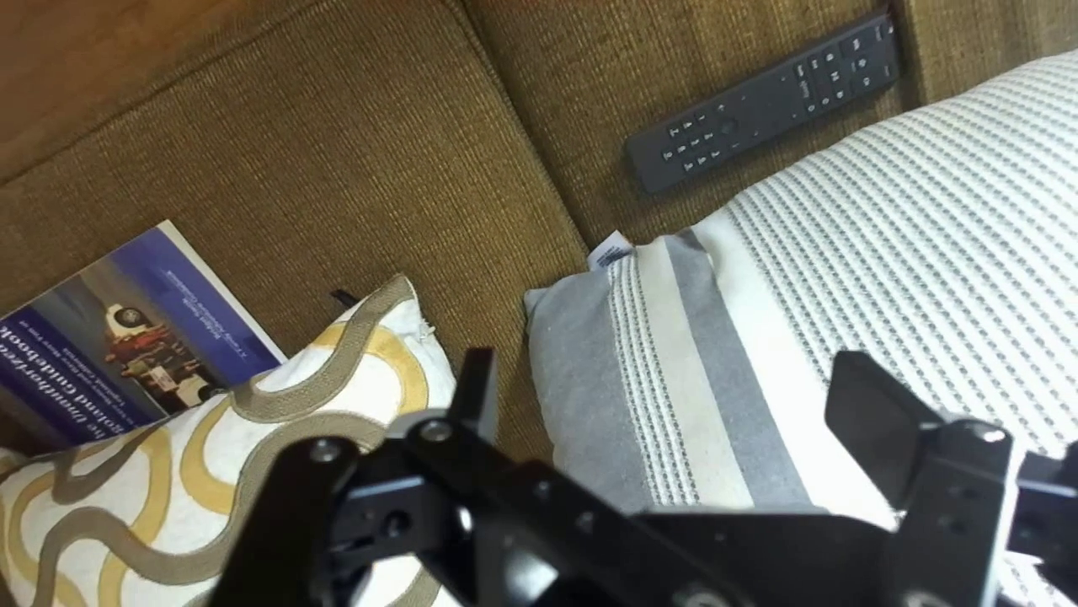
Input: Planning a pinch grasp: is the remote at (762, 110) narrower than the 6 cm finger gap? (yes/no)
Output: yes
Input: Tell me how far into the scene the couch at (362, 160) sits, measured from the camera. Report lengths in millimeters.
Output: approximately 439 mm
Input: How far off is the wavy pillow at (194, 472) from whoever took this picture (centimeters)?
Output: approximately 42.1 cm
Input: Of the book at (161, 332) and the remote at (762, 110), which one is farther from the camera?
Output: the book
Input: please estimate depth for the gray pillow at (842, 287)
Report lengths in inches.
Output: approximately 12.5 in
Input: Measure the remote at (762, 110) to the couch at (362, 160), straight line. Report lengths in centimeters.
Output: approximately 27.4 cm
